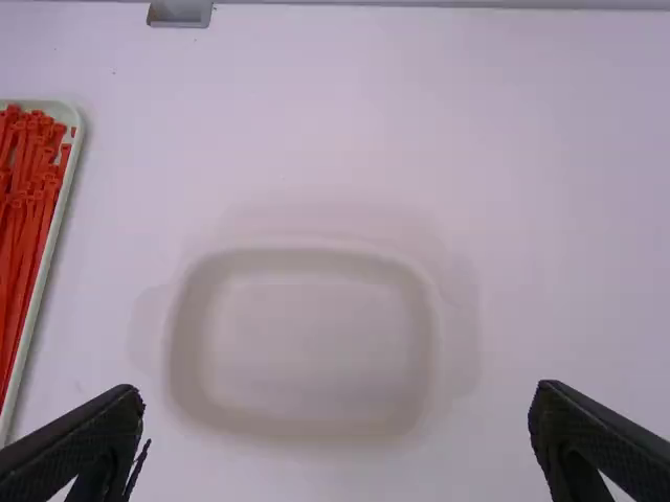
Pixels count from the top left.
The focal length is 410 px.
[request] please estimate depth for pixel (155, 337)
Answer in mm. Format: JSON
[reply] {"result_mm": 283}
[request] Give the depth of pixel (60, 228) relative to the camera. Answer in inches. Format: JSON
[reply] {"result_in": 13.6}
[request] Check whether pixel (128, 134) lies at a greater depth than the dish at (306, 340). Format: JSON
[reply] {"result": true}
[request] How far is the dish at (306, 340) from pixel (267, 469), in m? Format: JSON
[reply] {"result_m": 0.094}
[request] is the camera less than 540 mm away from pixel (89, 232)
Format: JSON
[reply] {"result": true}
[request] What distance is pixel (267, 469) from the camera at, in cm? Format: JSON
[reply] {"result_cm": 29.1}
